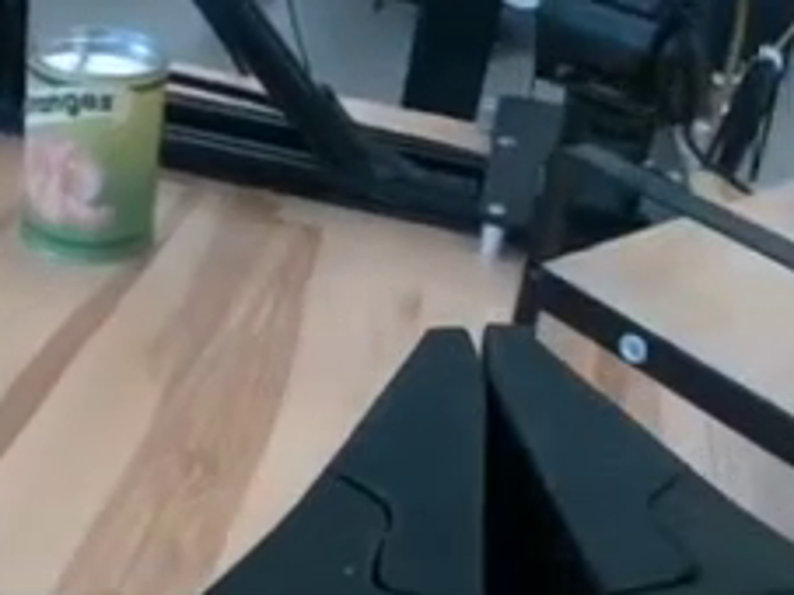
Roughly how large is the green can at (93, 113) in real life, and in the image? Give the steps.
Actual size: about 11.2 cm
Edges: (83, 260), (100, 30)
Apparent size = sqrt((100 - 83)^2 + (260 - 30)^2) = 231 px
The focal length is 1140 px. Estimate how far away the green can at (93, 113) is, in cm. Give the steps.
Depth = focal length * actual size / apparent size = 1140 * 11.2 / 231 = 55.3 cm
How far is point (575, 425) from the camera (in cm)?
8.2
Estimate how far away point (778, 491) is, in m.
0.47
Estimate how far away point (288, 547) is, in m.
0.06
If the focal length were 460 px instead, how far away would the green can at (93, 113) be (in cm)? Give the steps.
Depth = focal length * actual size / apparent size = 460 * 11.2 / 231 = 22.3 cm
